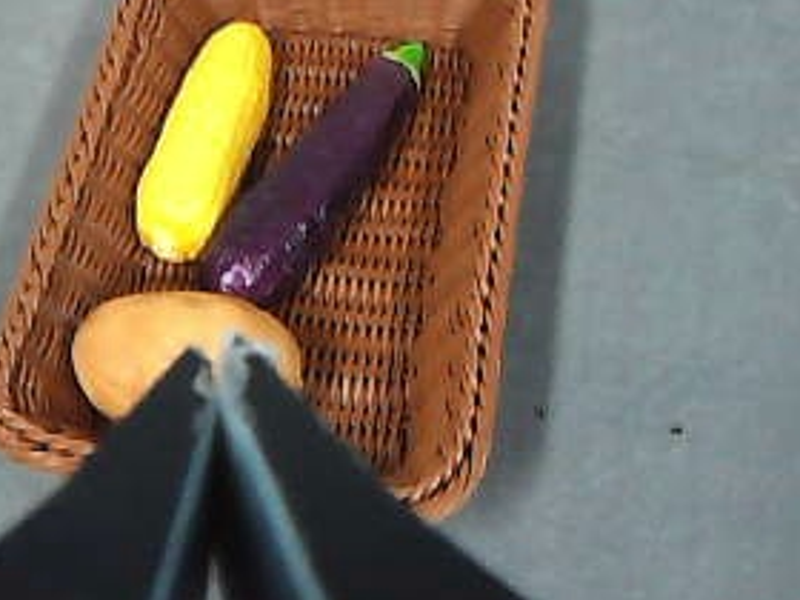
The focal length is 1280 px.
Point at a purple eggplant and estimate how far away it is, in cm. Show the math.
Location: (312, 178)
Edge pixels: (283, 159), (350, 207)
Apparent span = sqrt((350 - 283)^2 + (207 - 159)^2) = 82 px
Physical span: about 3.5 cm
Depth = focal length * physical span / apparent span = 1280 * 3.5 / 82 = 54.6 cm
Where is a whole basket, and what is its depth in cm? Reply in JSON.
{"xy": [481, 161], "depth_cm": 53.3}
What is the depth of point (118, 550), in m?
0.087
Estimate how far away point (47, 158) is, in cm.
62.7
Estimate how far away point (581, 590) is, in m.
0.482
